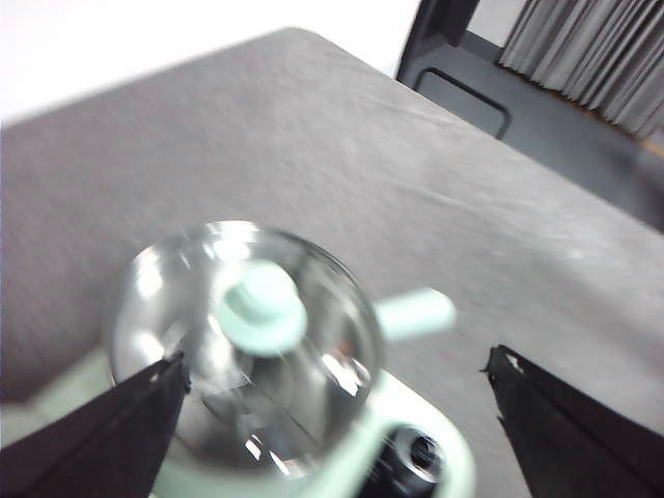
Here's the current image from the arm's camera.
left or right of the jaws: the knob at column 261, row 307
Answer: left
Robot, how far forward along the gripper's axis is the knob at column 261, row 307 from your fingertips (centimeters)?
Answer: approx. 11.1 cm
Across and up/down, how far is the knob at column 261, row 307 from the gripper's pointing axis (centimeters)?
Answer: left 4.1 cm; down 4.2 cm
